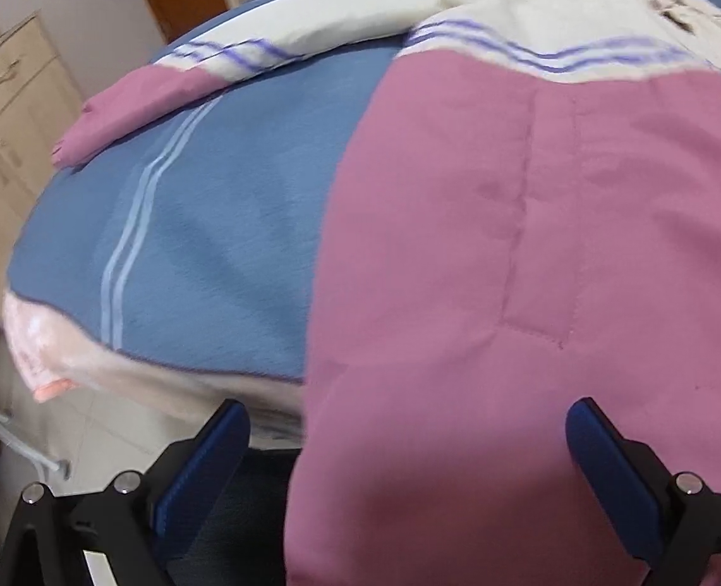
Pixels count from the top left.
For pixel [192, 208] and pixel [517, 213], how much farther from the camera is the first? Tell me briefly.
Approximately 7.2 cm.
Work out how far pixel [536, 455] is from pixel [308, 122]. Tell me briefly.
The distance is about 21.4 cm.
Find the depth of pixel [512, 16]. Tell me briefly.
The depth is 22.7 cm.
